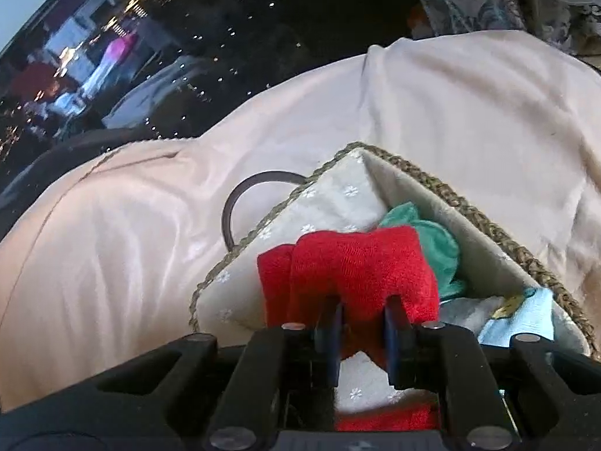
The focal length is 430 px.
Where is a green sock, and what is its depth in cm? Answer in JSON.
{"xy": [432, 232], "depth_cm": 25.0}
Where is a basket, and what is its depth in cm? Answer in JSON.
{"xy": [467, 209], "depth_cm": 24.2}
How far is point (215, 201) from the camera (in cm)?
54.0
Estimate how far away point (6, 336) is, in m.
0.386
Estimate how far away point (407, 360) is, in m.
0.095
